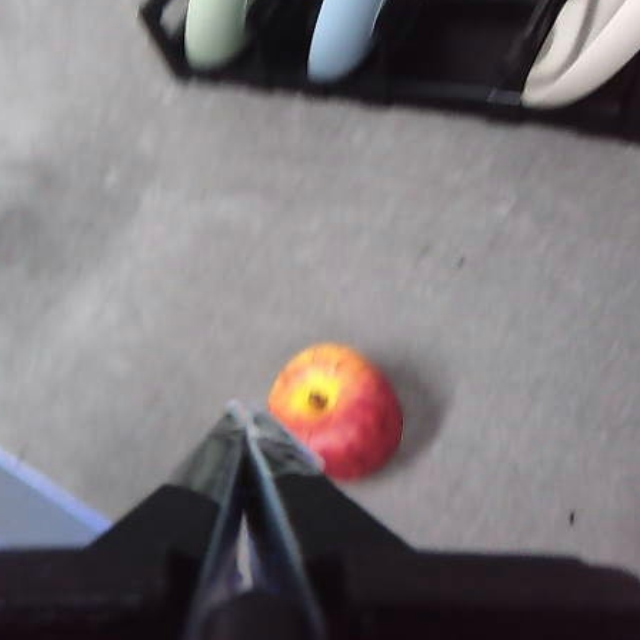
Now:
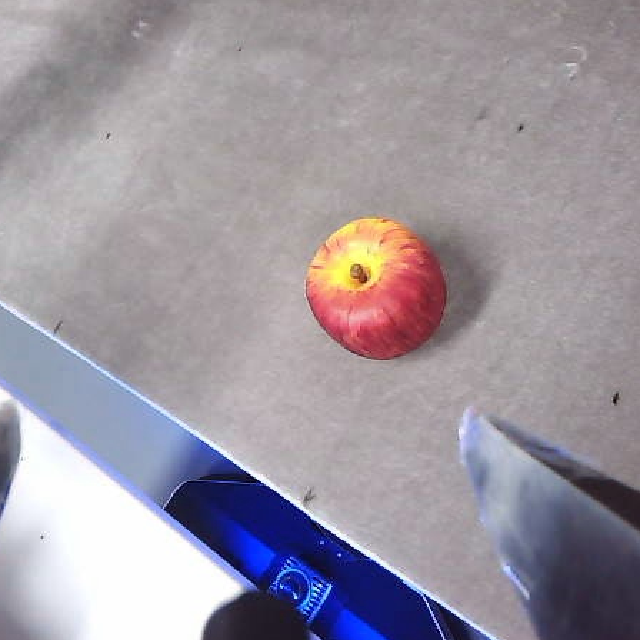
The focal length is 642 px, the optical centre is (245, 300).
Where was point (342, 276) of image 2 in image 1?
[301, 402]
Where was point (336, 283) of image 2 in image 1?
[296, 409]
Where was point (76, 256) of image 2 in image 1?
[43, 386]
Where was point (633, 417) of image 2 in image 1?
[590, 536]
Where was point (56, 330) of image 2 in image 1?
[21, 458]
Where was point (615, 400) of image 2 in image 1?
[571, 520]
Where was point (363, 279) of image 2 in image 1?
[321, 405]
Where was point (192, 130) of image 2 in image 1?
[159, 265]
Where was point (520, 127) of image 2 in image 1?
[461, 262]
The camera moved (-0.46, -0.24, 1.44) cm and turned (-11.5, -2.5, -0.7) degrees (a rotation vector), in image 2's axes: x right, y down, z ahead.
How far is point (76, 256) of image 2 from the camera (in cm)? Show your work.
Same point in image 1: (43, 386)
Lens distortion: small
Corrected for the turn = (43, 386) rotated by (11.5, 2.5, 0.7) degrees = (74, 254)
Disparity in x = 74 - 76 = -2 px, too small to triangulate
Depth ≈ 47.7 cm
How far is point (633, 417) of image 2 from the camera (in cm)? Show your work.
Same point in image 1: (590, 536)
Lens distortion: small
Corrected for the turn = (590, 536) rotated by (11.5, 2.5, 0.7) degrees = (606, 406)
Disparity in x = 606 - 633 = -27 px
Pixels from centre = 606 - 245 = 361 px
Depth = (focal length × move right - pixels from centre × move ahead) / disparity = (642 × (-0.46) - 361 × 1.44) / (-27) = (-295.32 - 519.84) / (-27) = -815.16 / (-27) = 30.2 cm
